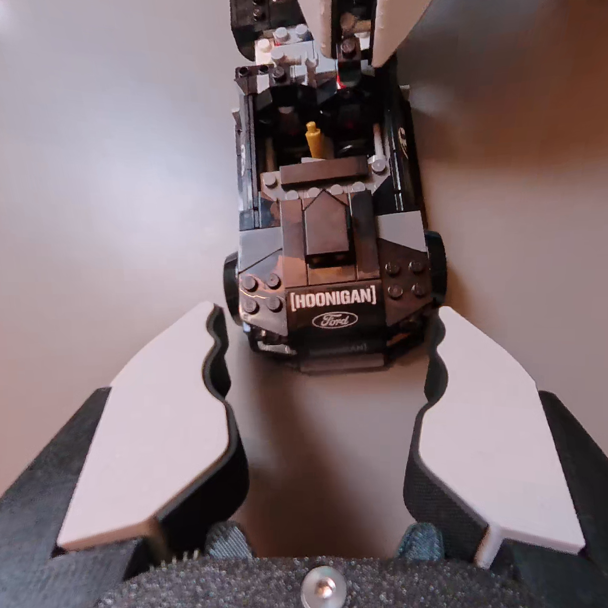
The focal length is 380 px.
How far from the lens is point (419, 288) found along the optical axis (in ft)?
0.401

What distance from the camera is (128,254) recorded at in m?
0.175

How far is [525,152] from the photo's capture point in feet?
0.519

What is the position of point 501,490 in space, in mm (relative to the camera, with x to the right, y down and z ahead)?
(35, 33, 61)

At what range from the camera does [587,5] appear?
6.79 inches

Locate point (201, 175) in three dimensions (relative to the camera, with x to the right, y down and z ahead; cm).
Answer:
(-4.5, -5.7, 18.0)

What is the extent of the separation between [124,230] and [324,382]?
0.113m

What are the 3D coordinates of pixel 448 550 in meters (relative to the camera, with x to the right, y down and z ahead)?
(0.027, 0.046, 0.064)

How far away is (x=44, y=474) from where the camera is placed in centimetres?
6.9

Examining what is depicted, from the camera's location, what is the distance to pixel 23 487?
67 mm

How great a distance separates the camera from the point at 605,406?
0.127 meters

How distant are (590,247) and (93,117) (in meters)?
0.231

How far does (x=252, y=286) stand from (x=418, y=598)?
10.1cm

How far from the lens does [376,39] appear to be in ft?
0.425

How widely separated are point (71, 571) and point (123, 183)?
168 millimetres

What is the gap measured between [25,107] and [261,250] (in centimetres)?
16.1

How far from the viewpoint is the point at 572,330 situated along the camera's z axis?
0.136 metres

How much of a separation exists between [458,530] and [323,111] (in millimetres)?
148
